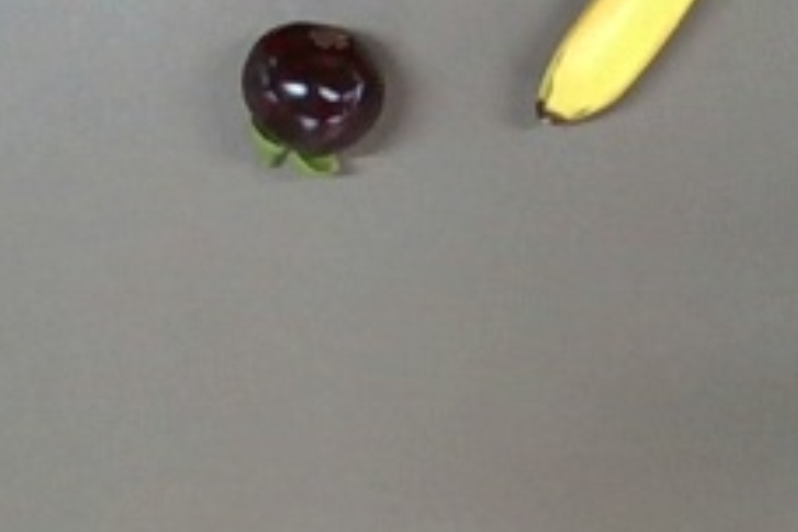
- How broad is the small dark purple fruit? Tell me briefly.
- Width-wise, the small dark purple fruit comes in at 0.058m.
